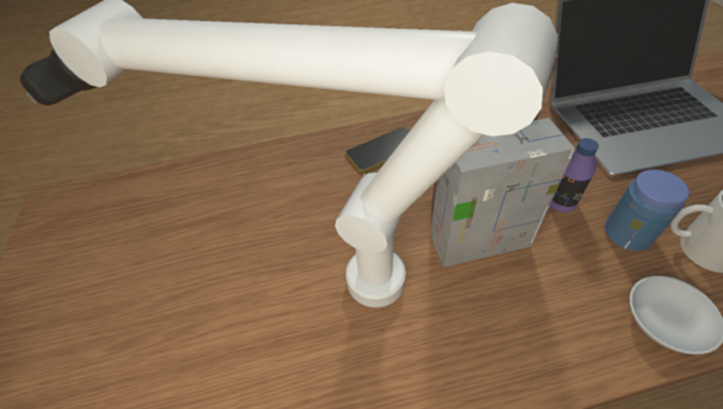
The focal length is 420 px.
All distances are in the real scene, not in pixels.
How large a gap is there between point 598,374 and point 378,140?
0.569m

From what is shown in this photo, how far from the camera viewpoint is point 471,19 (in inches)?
99.82

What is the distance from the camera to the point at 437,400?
0.555 m

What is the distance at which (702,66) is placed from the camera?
1.021m

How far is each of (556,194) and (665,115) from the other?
384 millimetres

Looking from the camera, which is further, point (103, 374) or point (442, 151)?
point (103, 374)

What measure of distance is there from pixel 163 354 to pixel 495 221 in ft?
1.744

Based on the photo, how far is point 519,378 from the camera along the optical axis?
1.863 ft

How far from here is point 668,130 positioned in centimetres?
85.8

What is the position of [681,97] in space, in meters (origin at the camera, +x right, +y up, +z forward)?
(0.712, 0.238, 0.925)

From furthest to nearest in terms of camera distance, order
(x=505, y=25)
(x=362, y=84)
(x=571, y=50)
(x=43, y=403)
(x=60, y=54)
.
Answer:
(x=571, y=50), (x=43, y=403), (x=60, y=54), (x=362, y=84), (x=505, y=25)

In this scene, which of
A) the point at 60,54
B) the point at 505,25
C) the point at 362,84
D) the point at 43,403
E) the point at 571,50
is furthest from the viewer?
the point at 571,50

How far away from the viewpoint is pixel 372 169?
0.843 meters

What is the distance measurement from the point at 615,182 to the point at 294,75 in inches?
26.99

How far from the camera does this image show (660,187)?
61.6 cm

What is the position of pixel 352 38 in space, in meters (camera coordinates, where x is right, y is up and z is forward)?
(-0.007, 0.139, 0.347)

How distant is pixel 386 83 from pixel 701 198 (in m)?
0.727

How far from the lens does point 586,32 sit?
88.0cm

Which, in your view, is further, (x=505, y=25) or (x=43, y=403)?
(x=43, y=403)

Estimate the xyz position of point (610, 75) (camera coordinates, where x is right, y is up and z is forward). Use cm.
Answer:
(55.7, 28.9, 93.1)

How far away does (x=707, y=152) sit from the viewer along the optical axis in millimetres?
812

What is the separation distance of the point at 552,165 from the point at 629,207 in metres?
0.193

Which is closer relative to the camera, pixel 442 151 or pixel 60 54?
pixel 442 151
